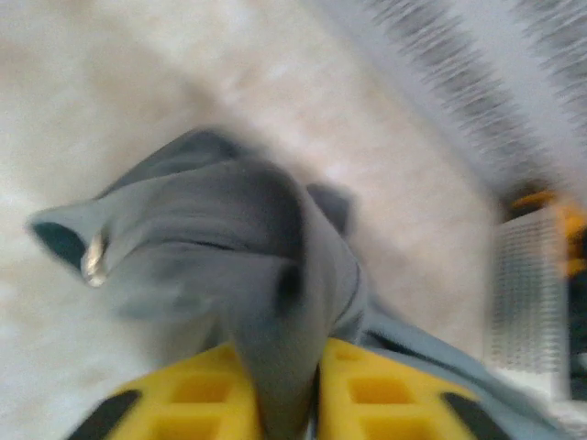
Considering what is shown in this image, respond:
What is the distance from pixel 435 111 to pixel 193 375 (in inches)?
23.68

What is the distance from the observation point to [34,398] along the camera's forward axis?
0.23 m

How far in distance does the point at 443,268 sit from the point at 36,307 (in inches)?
20.73

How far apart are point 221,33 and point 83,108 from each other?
161mm

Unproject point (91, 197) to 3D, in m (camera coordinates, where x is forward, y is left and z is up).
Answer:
(0.262, 0.143, 0.019)

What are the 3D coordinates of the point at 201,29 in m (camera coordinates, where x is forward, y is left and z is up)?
(0.340, 0.082, 0.184)

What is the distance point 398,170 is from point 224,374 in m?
0.49

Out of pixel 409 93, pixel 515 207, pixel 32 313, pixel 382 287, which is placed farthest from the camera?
pixel 515 207

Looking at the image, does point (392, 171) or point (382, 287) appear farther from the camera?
point (392, 171)

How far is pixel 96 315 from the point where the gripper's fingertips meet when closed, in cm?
21.3

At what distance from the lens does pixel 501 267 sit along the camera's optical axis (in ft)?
2.13

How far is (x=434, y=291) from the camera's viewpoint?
0.54 metres

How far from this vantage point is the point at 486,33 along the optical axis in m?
0.44

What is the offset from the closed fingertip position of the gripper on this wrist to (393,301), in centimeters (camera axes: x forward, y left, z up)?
(37.8, -13.7, -6.8)

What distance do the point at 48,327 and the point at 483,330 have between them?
0.65m

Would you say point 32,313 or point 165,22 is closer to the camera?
point 32,313

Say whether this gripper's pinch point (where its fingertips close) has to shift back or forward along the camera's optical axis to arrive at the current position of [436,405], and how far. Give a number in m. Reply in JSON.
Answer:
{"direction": "back", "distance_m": 0.034}

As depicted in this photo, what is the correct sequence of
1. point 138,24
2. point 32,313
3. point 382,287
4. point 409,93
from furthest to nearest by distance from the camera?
point 409,93 > point 382,287 > point 138,24 > point 32,313

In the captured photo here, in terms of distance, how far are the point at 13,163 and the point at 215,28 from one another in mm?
219

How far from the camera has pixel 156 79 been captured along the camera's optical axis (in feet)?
1.00

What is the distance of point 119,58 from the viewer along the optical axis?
0.945 feet

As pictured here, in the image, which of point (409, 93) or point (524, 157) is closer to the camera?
point (409, 93)

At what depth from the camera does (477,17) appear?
1.401 ft

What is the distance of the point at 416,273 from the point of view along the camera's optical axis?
51.5 centimetres

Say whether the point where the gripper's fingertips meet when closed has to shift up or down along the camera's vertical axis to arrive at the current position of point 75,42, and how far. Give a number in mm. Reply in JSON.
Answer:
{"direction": "up", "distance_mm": 170}

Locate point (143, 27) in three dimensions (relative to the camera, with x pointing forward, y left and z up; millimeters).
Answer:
(304, 123, 167)

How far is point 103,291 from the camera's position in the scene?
25.8cm
